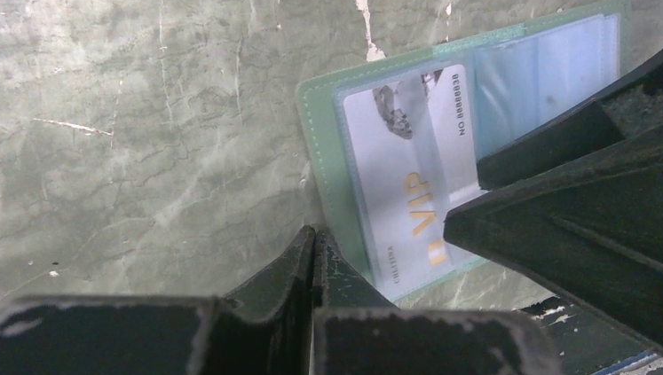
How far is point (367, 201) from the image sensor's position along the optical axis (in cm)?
15.8

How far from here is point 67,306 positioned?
34mm

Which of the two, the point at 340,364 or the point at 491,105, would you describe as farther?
the point at 491,105

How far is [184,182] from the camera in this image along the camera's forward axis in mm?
135

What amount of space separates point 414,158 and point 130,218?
110 mm

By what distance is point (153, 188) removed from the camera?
13.3 cm

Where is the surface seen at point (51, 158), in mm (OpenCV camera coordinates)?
(-89, -9, 121)

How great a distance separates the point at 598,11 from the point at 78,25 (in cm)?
20.9

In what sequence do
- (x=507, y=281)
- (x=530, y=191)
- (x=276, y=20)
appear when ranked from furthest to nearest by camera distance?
(x=507, y=281) > (x=276, y=20) > (x=530, y=191)

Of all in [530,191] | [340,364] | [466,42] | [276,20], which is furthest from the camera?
[466,42]

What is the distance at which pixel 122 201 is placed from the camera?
0.131 metres

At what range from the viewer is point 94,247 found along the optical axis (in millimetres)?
132

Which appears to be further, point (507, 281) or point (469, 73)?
point (507, 281)

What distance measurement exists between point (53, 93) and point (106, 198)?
0.036m

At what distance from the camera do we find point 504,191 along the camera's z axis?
0.119m

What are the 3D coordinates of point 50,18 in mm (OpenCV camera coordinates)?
(-83, -50, 113)

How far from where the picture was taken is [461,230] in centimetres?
12.9

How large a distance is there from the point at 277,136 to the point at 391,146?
0.046m

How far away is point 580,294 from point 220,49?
0.137 metres

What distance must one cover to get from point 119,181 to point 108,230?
1.8 centimetres

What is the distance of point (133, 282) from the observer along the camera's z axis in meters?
0.138

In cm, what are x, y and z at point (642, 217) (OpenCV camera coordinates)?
(7.9, 0.8, 9.6)

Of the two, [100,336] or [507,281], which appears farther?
[507,281]
